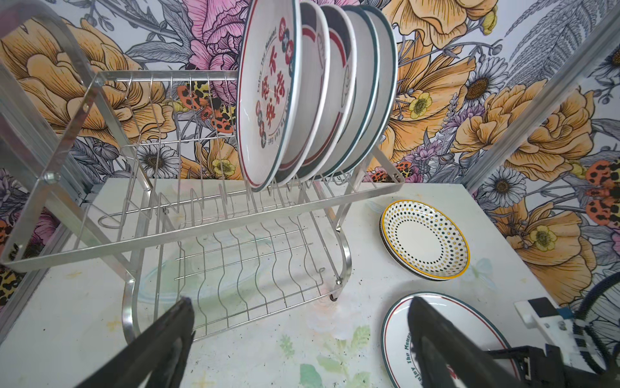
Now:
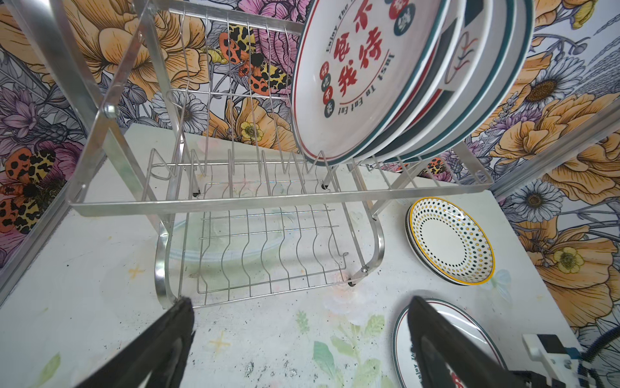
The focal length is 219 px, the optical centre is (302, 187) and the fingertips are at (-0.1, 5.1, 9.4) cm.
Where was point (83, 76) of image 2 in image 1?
[19, 154]
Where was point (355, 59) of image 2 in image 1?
[272, 97]
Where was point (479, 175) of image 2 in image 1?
[394, 174]
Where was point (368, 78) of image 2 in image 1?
[281, 112]
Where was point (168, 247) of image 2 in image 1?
[135, 292]
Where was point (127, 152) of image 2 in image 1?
[75, 209]
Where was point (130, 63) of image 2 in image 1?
[75, 131]
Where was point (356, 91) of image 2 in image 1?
[276, 124]
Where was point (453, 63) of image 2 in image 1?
[344, 91]
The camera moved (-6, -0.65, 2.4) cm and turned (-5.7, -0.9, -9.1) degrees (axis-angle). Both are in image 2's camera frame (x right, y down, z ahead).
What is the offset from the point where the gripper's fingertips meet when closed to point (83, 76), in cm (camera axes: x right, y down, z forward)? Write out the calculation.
In image 1: (19, 154)
Lens distortion: small
Corrected for the turn = (19, 154) rotated by (5.7, 0.9, 9.1) degrees = (30, 87)
Disparity in x = 30 - 83 = -53 px
Pixels from centre = 30 - 302 = -272 px
Depth = (focal length · move right - pixels from centre · move ahead) / disparity = (219 · (-6) - (-272) · 2.4) / (-53) = (-1314 - (-652.8)) / (-53) = -661.2 / (-53) = 12.5 cm
Right of the camera ≈ -12.5 cm
Down from the camera ≈ -5.9 cm
Offset = (right, down, depth) - fingertips = (-12.5, -5.9, 12.5) - (-0.1, 5.1, 9.4) = (-12.4, -11.0, 3.1) cm
Would closing now pinch that exact spot? no
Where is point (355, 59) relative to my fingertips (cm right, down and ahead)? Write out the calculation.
In image 1: (272, 97)
Lens distortion: small
Corrected for the turn = (272, 97) rotated by (5.7, 0.9, 9.1) degrees = (291, 67)
Disparity in x = 291 - 355 = -64 px
Pixels from centre = 291 - 302 = -11 px
Depth = (focal length · move right - pixels from centre · move ahead) / disparity = (219 · (-6) - (-11) · 2.4) / (-64) = (-1314 - (-26.4)) / (-64) = -1287.6 / (-64) = 20.1 cm
Right of the camera ≈ 4.8 cm
Down from the camera ≈ -11.0 cm
Offset = (right, down, depth) - fingertips = (4.8, -11.0, 20.1) - (-0.1, 5.1, 9.4) = (4.9, -16.1, 10.7) cm
Would closing now pinch that exact spot? no
